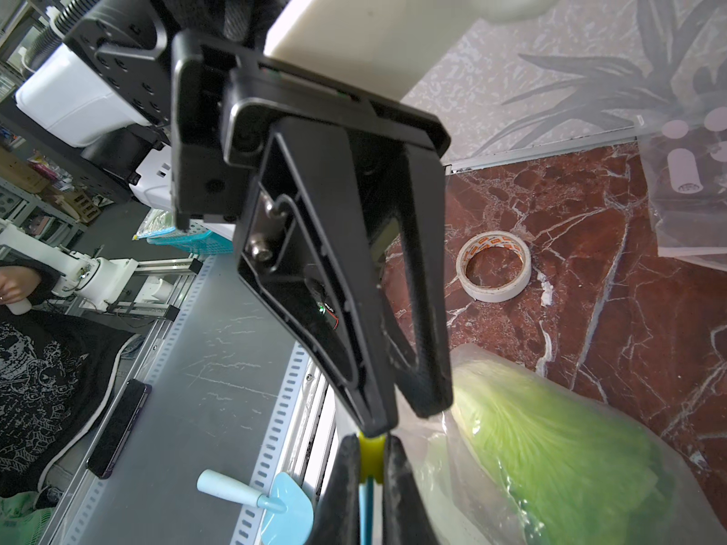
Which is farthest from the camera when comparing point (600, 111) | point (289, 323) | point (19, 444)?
point (19, 444)

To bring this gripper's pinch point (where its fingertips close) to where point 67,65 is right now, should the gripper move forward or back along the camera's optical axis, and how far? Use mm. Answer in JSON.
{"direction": "forward", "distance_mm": 88}

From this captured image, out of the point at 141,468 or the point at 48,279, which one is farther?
the point at 48,279

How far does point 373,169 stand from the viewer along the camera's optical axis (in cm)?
11.0

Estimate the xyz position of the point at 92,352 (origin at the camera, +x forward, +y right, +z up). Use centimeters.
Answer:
(83.1, -72.4, -20.0)

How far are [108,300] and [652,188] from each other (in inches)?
45.18

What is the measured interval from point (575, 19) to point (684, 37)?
0.136m

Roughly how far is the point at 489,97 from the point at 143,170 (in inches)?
19.97

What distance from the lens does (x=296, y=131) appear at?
0.082 m

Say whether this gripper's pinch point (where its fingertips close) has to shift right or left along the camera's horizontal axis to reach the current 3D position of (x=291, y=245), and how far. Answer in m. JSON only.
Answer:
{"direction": "left", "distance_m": 0.027}

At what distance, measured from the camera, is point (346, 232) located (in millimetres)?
83

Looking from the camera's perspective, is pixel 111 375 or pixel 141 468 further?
pixel 111 375

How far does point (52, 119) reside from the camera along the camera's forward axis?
24.1cm

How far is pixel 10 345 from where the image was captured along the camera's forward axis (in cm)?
72.9

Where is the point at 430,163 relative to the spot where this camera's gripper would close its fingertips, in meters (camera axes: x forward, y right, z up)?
(0.013, 0.021, 0.087)

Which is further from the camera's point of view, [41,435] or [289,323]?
[41,435]

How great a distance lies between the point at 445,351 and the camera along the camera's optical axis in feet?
0.305

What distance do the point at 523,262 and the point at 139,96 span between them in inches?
16.07

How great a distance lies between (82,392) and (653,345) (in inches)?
44.57

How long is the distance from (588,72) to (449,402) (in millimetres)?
555

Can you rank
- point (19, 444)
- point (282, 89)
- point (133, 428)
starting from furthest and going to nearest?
point (19, 444) > point (133, 428) > point (282, 89)

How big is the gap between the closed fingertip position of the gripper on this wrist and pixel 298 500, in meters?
0.371

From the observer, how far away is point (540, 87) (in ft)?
1.562

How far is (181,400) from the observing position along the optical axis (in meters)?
0.582

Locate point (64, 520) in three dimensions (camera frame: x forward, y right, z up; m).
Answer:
(0.572, -0.553, -0.430)

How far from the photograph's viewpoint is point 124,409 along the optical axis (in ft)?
2.052

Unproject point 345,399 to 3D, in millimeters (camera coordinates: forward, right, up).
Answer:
(91, -5, -35)
